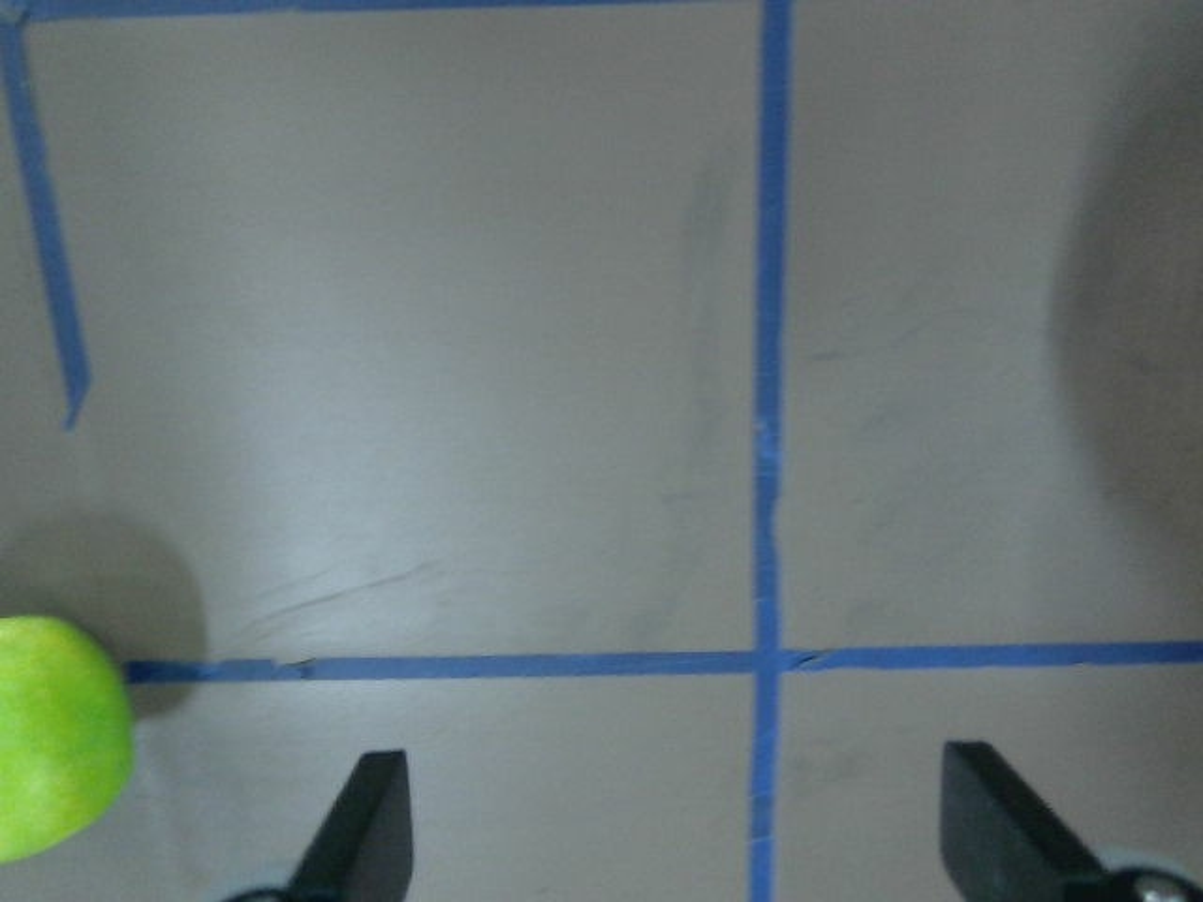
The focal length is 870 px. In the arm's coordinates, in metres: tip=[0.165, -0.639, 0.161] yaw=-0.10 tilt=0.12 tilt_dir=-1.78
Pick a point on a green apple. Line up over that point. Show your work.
Green apple: at (64, 703)
Spot straight below the gripper: (643, 510)
Offset right in the picture: about -0.195 m
Offset up in the picture: about -0.051 m
Picture right, in the arm's axes = (cos(yaw), sin(yaw)) = (cos(-0.10), sin(-0.10)) = (0.995, -0.100)
Picture up, in the arm's axes = (-sin(yaw), cos(yaw)) = (0.100, 0.995)
Move = offset right * picture right + offset up * picture up = -0.195 * (0.995, -0.100) + (-0.051) * (0.100, 0.995) = (-0.199, -0.031) m
New position = tip + move = (0.165, -0.639) + (-0.199, -0.031) = (-0.034, -0.670) m
Length of the move = sqrt((-0.199)^2 + (-0.031)^2) = 0.201 m
Lined up to begin with (within 0.02 m)? 0.201 >= 0.02, so no
